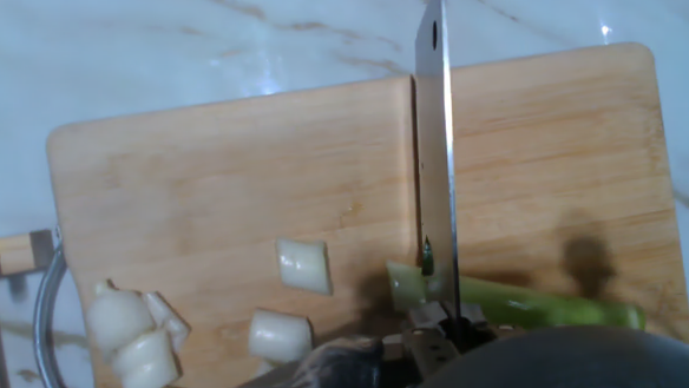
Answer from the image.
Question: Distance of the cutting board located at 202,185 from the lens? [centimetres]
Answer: 28.6 centimetres

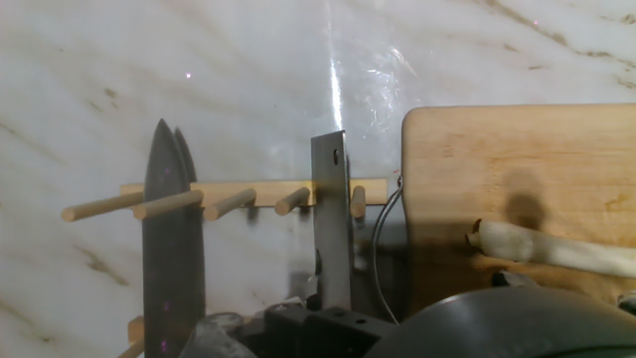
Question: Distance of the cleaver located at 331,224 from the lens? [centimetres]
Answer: 30.8 centimetres

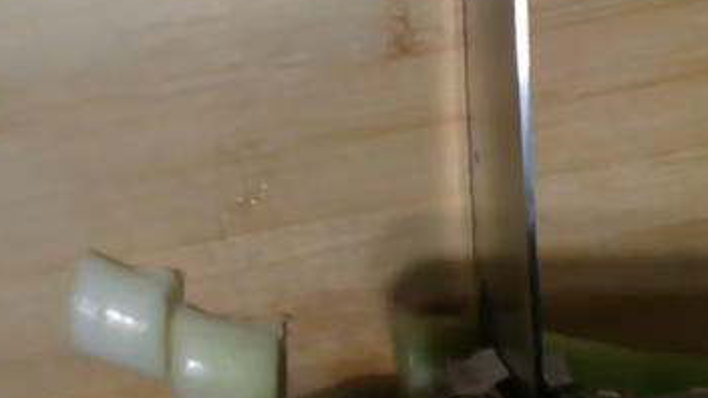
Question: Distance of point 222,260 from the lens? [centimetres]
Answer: 24.7 centimetres

